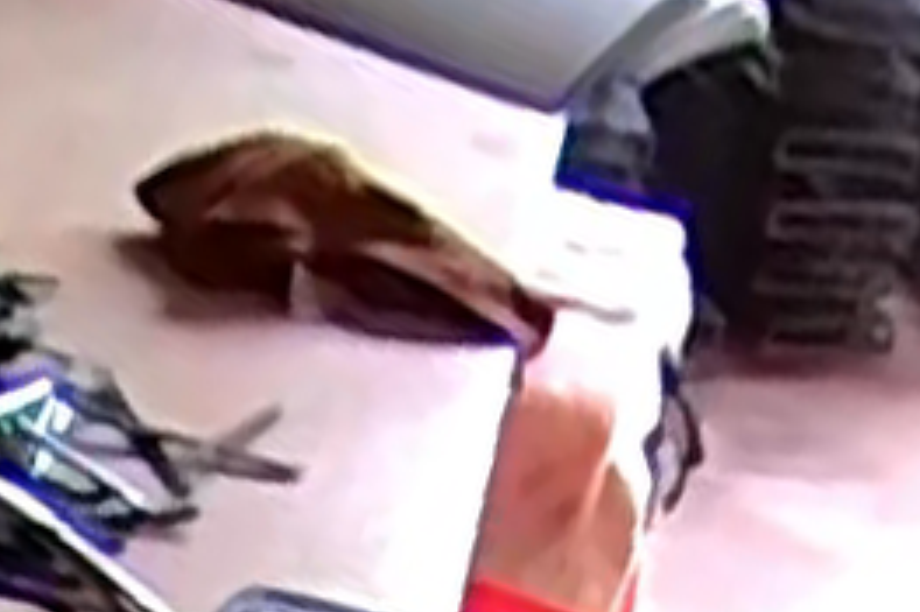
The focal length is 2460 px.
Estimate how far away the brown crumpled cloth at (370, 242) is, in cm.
101.8
